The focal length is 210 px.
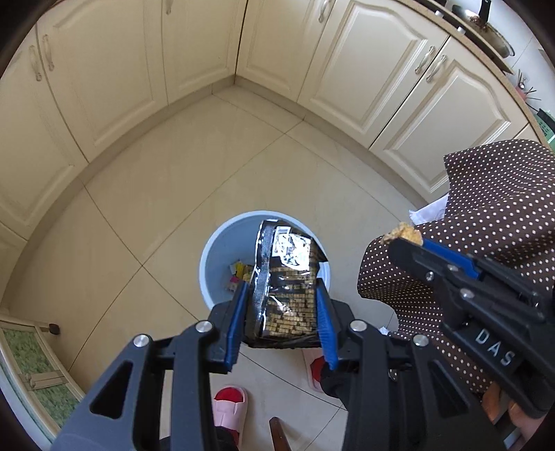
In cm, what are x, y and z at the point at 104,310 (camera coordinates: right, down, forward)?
(-55.3, 24.7, 47.0)

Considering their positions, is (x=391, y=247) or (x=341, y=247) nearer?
(x=391, y=247)

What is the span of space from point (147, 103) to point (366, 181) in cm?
101.6

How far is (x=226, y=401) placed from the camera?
1.377 feet

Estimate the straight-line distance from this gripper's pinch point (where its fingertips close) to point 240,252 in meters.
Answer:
0.437

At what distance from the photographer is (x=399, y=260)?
0.114 metres

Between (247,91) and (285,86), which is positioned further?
(247,91)

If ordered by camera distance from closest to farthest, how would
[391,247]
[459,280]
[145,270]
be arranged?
1. [459,280]
2. [391,247]
3. [145,270]

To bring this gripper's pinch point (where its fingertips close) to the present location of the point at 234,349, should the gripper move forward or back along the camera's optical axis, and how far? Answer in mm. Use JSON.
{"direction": "back", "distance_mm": 57}

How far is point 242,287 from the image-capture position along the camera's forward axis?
108 millimetres

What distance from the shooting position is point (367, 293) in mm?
419

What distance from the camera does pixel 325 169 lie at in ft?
2.838

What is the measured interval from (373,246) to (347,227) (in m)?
0.407

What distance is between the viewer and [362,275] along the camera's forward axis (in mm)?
401

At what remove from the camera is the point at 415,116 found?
0.606 metres

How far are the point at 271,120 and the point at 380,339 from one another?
1034 millimetres

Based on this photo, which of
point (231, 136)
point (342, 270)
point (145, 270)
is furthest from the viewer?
point (231, 136)

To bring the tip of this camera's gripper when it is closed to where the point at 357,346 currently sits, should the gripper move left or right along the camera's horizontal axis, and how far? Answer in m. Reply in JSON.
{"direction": "right", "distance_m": 0.030}

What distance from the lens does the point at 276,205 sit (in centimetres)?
74.2

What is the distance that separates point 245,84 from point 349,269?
1082 millimetres

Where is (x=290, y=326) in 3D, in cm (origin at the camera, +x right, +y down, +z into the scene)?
(0.6, 4.7, 9.9)

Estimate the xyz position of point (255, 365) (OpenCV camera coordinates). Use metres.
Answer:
(-0.068, 0.382, 0.523)

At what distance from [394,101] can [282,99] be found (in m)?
0.563

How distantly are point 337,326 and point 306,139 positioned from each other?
96.3cm

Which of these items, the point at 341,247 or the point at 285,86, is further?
the point at 285,86

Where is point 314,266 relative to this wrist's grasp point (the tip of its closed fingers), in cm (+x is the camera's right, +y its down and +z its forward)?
(2.0, -1.6, -1.6)

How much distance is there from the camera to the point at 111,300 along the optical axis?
48.9 centimetres
